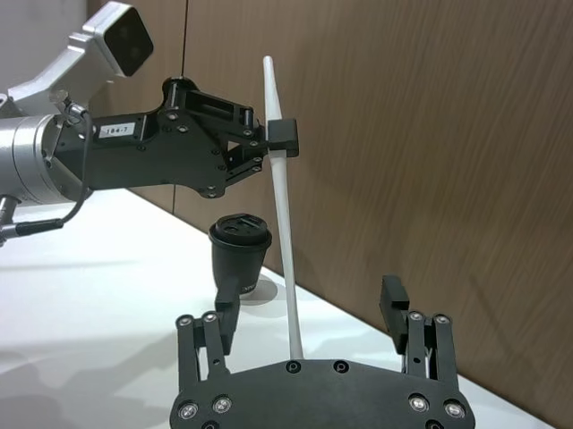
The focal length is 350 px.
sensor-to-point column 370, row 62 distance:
430 millimeters.
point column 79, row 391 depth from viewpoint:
335 millimeters.
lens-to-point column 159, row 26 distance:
655 millimeters.
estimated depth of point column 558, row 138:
336 millimeters.
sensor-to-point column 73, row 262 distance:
525 millimeters.
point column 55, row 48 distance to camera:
805 millimeters.
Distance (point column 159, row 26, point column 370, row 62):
442 millimeters.
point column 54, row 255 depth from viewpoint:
534 millimeters.
